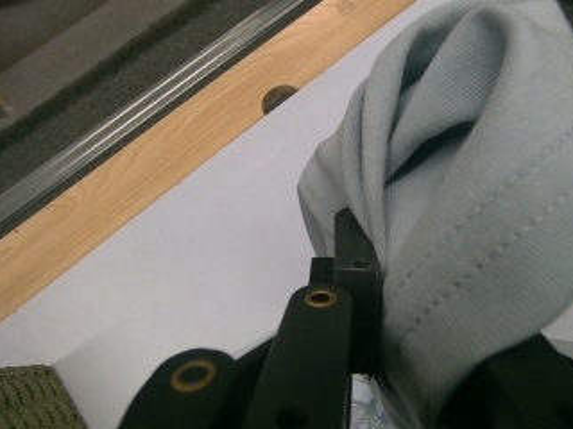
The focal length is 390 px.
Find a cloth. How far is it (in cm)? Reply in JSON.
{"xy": [468, 163], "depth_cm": 6.5}
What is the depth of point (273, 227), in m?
0.385
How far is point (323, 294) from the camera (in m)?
0.077
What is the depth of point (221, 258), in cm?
38.0
